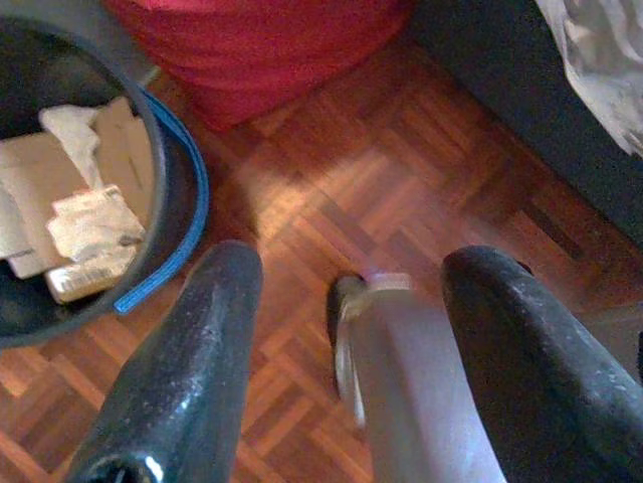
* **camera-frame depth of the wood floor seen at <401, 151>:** 65 cm
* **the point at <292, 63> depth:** 53 cm
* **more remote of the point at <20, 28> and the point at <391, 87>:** the point at <391, 87>
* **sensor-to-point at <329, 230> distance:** 65 cm
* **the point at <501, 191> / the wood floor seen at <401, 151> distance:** 17 cm
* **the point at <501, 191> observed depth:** 64 cm
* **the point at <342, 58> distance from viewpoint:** 57 cm
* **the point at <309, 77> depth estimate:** 57 cm
